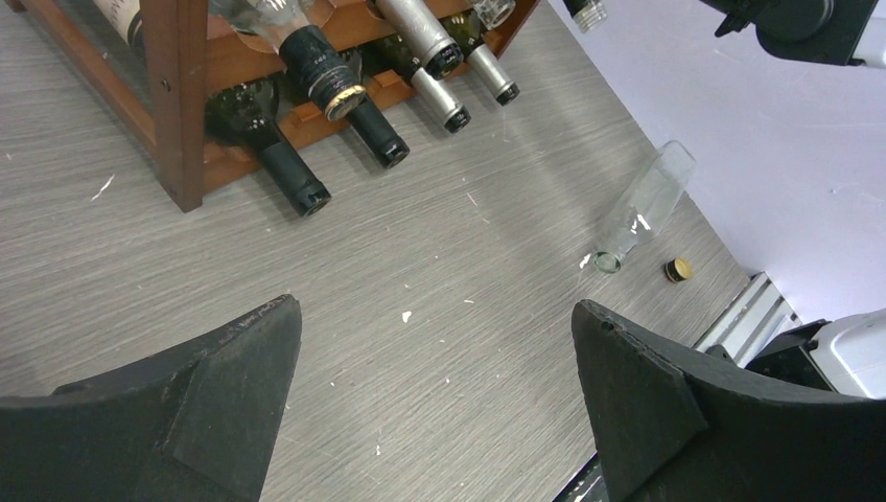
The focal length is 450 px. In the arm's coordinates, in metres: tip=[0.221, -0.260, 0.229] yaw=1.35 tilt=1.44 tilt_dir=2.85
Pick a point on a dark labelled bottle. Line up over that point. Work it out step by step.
Dark labelled bottle: pixel (386, 52)
Spot straight below the gripper: (305, 422)
Offset right in the image ≈ 0.015 m
Offset up in the image ≈ 0.343 m
Image right, in the arm's axes = (cos(yaw), sin(yaw)) = (cos(1.35), sin(1.35)) = (0.219, 0.976)
Image up, in the arm's axes = (-sin(yaw), cos(yaw)) = (-0.976, 0.219)
Move = offset right × image right + offset up × image up = 0.015 × (0.219, 0.976) + 0.343 × (-0.976, 0.219) = (-0.331, 0.090) m
New position = tip + move = (0.221, -0.260) + (-0.331, 0.090) = (-0.110, -0.170) m
Length of the move = √((-0.331)² + 0.090²) = 0.343 m
Lined up before the move (within 0.02 m)? 0.343 ≥ 0.02, so no
